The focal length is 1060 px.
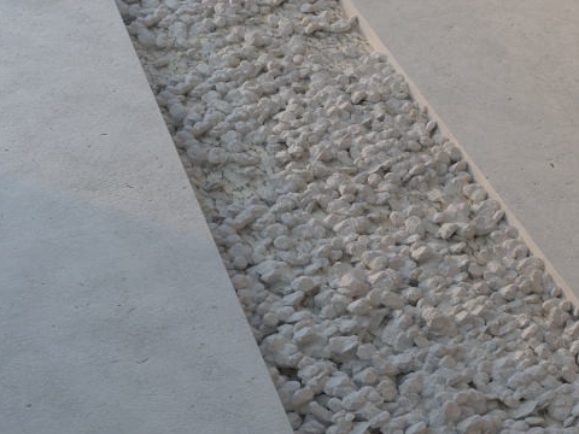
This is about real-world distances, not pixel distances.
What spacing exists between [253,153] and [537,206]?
0.80 meters

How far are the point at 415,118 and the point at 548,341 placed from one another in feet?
3.11

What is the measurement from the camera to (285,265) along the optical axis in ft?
8.74

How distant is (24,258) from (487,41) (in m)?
1.85

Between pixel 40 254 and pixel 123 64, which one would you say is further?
pixel 123 64

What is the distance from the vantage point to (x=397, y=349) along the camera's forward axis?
8.19 feet

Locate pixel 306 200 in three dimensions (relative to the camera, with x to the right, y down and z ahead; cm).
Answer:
(5, -4, 290)

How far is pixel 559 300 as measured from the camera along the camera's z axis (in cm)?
270

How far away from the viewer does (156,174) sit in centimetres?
279

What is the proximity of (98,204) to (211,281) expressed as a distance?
39 centimetres

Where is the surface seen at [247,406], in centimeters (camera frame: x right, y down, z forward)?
(-9, 39, 220)

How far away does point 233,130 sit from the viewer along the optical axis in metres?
3.12

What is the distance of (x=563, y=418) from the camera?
2407mm

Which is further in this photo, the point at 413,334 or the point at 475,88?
the point at 475,88

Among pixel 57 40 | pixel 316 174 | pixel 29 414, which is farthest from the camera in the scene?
pixel 57 40

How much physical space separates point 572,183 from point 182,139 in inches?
43.3

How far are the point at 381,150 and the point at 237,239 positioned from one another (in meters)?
0.59

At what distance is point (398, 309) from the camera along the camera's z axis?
2.61m

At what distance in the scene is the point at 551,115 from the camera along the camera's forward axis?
3303 mm

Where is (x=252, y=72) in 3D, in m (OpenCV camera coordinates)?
(-0.12, -0.46, 3.41)

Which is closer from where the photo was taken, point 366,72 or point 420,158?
point 420,158

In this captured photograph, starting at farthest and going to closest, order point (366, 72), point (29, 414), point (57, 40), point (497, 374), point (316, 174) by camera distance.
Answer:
point (366, 72) > point (57, 40) > point (316, 174) > point (497, 374) > point (29, 414)

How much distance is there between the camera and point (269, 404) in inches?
87.2
